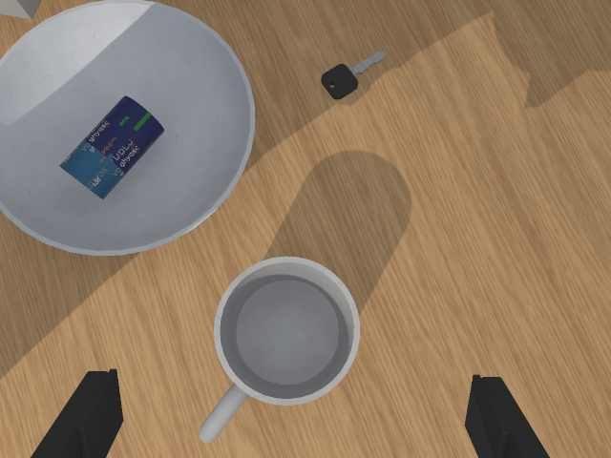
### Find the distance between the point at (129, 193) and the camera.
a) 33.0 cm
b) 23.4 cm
a

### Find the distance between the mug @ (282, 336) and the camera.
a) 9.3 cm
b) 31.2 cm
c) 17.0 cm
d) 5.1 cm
b

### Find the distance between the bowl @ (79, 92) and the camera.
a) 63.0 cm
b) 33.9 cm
b

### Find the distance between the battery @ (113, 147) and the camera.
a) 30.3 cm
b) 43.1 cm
a

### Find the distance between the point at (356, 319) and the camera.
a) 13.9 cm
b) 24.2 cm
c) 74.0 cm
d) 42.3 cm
b

